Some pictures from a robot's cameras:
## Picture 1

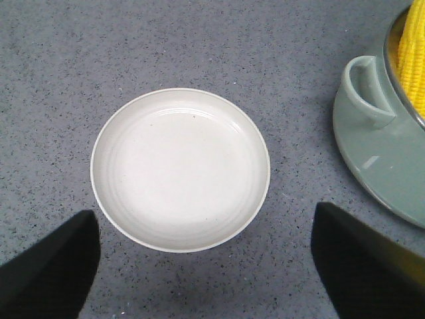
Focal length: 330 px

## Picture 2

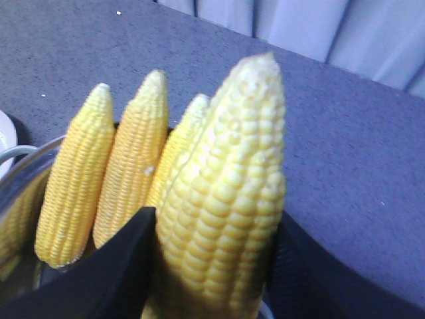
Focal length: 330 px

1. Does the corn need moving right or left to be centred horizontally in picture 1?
left
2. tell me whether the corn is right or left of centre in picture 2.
left
